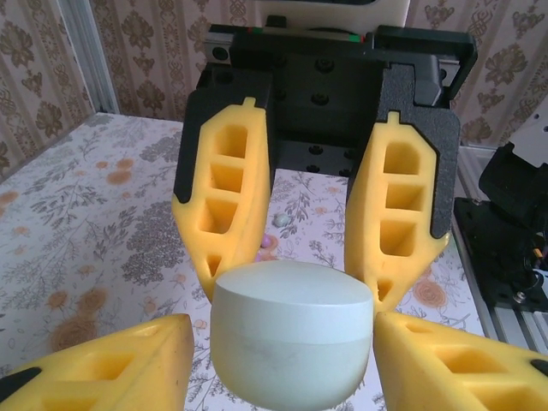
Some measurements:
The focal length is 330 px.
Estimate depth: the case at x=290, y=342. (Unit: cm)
6.5 cm

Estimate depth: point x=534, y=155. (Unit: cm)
35.0 cm

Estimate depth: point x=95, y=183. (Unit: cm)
53.8 cm

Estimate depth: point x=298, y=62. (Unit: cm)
11.2 cm

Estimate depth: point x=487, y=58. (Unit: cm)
58.7 cm

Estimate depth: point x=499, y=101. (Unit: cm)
62.8 cm

